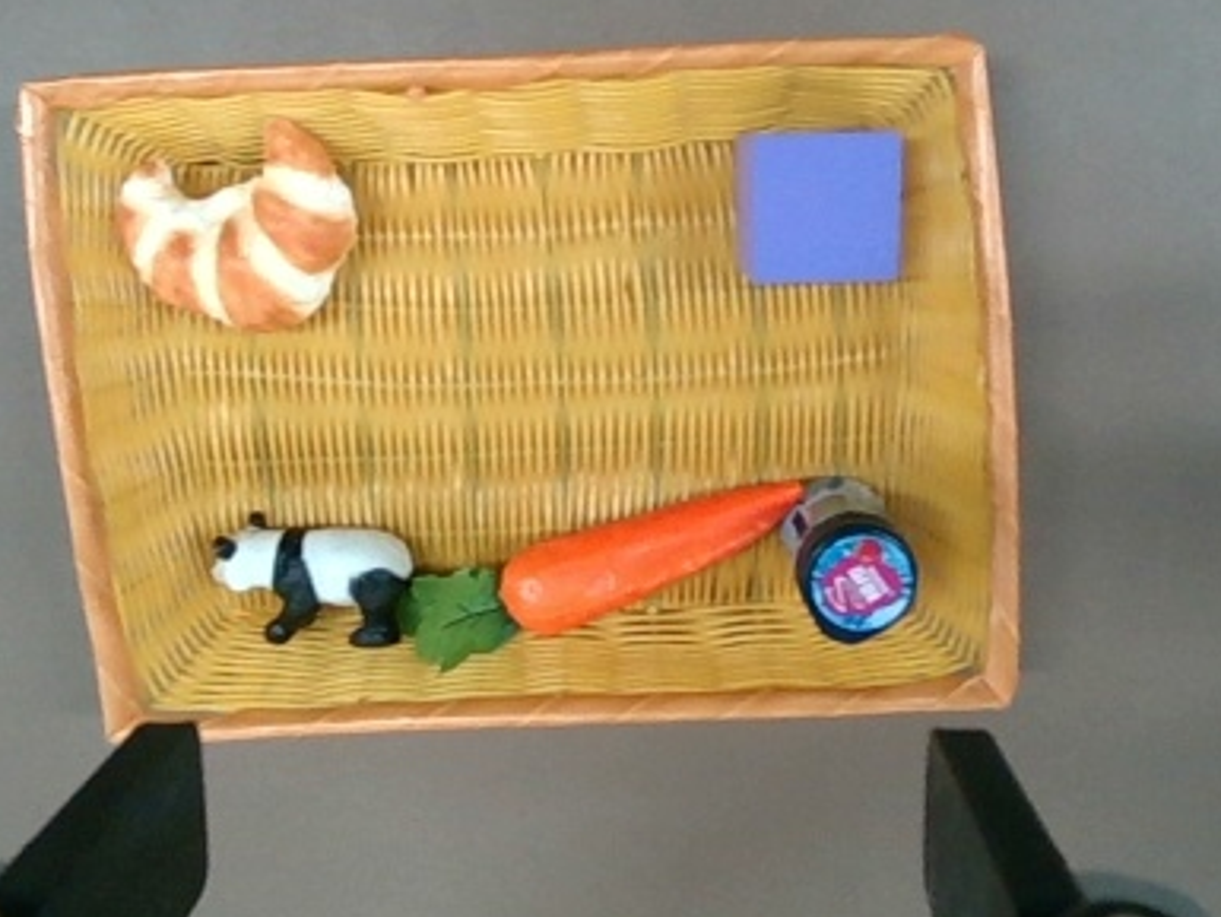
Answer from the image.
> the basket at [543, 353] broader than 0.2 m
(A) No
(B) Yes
(B) Yes
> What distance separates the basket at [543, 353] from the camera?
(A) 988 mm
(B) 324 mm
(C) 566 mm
(C) 566 mm
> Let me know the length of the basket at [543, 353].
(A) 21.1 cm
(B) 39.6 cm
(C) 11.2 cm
(B) 39.6 cm
